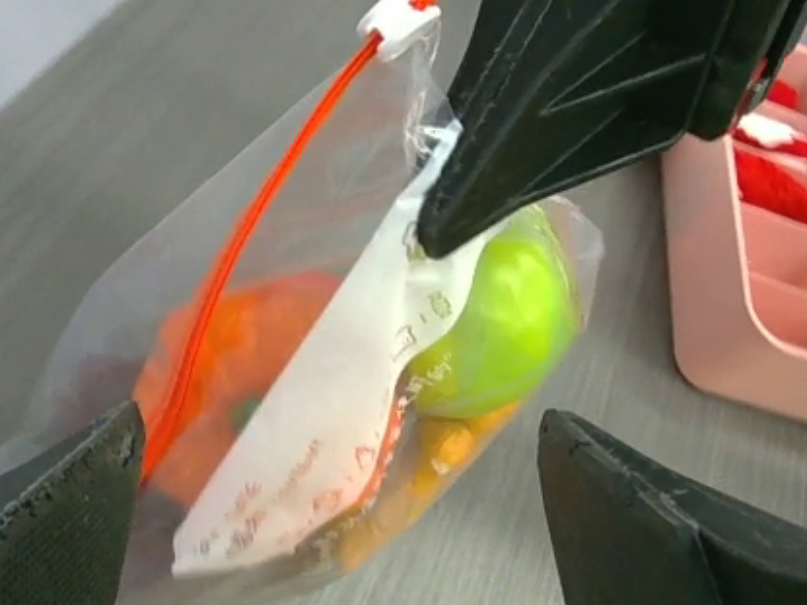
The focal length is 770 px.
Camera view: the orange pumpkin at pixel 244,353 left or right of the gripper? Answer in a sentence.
To grasp the orange pumpkin at pixel 244,353, the jaws have to slide left.
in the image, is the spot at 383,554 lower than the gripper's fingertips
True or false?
True.
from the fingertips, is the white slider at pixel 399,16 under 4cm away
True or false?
False
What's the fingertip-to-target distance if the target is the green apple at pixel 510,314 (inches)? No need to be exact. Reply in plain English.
Straight-line range from the fingertips to the green apple at pixel 510,314: 4in.
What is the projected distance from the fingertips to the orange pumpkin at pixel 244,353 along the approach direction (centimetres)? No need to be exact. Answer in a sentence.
Along the tool axis, the orange pumpkin at pixel 244,353 sits beyond the tool tip by 3cm.
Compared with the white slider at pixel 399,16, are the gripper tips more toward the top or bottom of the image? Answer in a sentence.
The gripper tips are closer to the bottom edge than the white slider at pixel 399,16.
